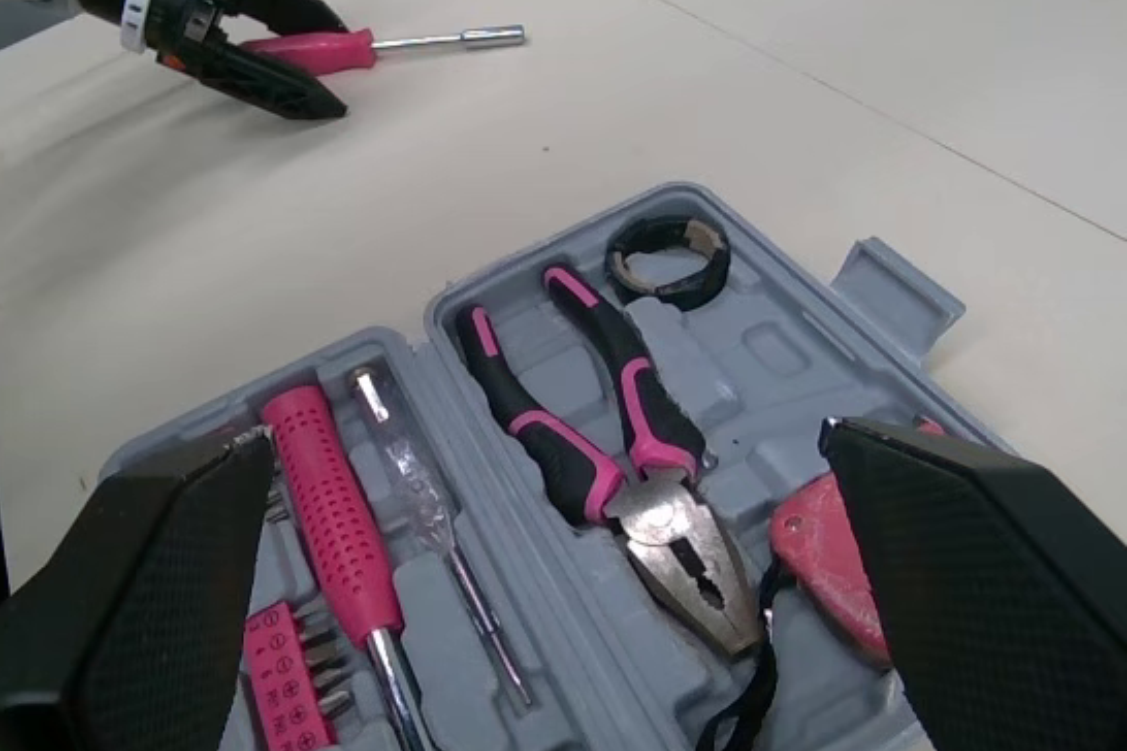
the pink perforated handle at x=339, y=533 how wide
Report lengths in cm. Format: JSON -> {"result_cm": 2.1}
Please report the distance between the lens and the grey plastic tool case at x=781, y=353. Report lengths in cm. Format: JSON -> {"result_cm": 26.1}
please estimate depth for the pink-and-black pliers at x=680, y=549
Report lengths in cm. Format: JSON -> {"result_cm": 22.2}
